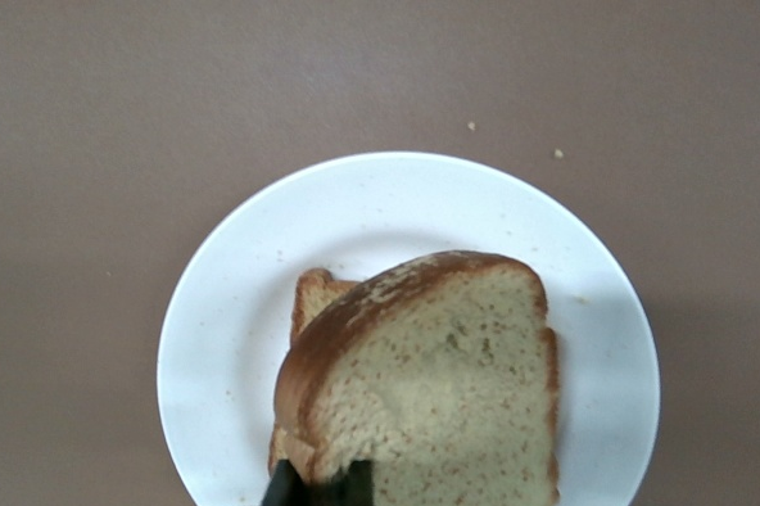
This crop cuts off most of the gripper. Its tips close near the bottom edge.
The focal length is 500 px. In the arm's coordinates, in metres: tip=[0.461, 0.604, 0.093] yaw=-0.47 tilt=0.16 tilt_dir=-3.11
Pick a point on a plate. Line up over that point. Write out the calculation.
Plate: at (360, 215)
Spot straight below the gripper: (326, 491)
Gap right in the picture ≈ 0.004 m
Gap up in the picture ≈ 0.089 m
Picture right, in the arm's axes = (cos(yaw), sin(yaw)) = (cos(-0.47), sin(-0.47)) = (0.892, -0.453)
Picture up, in the arm's axes = (-sin(yaw), cos(yaw)) = (0.453, 0.892)
Move = gap right × picture right + gap up × picture up = 0.004 × (0.892, -0.453) + 0.089 × (0.453, 0.892) = (0.044, 0.078) m
Target = tip + move = (0.461, 0.604) + (0.044, 0.078) = (0.505, 0.682) m
Length of the move = √(0.044² + 0.078²) = 0.090 m
Lined up before moving (within 0.02 m)? 0.090 ≥ 0.02, so no
